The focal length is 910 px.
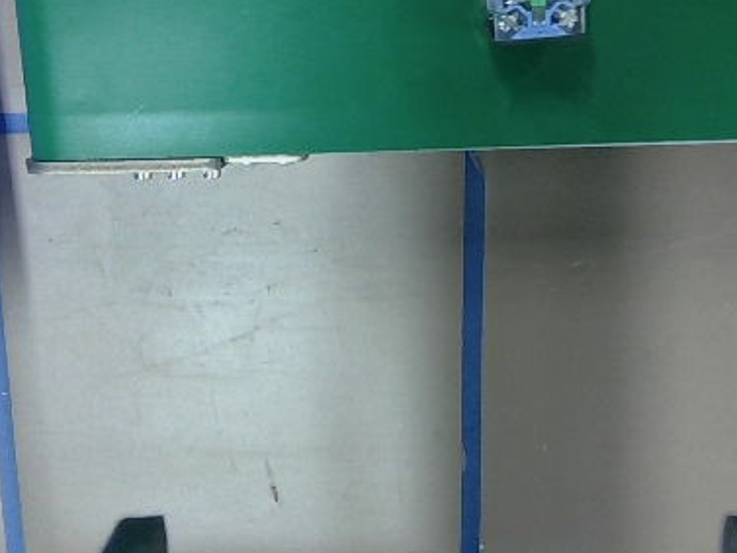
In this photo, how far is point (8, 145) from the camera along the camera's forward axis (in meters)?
0.433

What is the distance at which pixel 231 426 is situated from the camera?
47.1 centimetres

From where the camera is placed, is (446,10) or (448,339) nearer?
(446,10)

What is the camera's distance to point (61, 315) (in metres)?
0.456

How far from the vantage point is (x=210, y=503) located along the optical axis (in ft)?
1.583

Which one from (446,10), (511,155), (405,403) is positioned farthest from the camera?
(405,403)

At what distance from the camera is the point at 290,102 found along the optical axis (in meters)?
0.355

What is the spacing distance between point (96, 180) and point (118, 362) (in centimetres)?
9.3

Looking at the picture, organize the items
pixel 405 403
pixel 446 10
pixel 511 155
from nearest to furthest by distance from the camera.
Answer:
pixel 446 10
pixel 511 155
pixel 405 403

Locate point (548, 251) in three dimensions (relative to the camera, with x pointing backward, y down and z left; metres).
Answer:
(-0.441, -0.012, -0.088)

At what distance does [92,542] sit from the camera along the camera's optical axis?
490 mm

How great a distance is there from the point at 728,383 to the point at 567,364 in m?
0.081

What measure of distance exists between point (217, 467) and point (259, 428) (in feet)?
0.101

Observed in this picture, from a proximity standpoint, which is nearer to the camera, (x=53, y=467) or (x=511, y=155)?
(x=511, y=155)

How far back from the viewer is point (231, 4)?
13.65 inches

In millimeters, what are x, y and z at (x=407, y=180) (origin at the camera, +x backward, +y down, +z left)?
(-433, -46, -19)

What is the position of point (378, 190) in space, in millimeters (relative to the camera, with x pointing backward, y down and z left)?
(-435, -42, -5)

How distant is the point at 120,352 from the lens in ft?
1.513

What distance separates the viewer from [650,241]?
0.439 metres

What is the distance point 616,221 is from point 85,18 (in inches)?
10.14

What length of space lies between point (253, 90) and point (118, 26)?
0.058 m

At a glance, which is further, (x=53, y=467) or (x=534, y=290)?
(x=53, y=467)

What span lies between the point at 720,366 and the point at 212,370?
255 millimetres
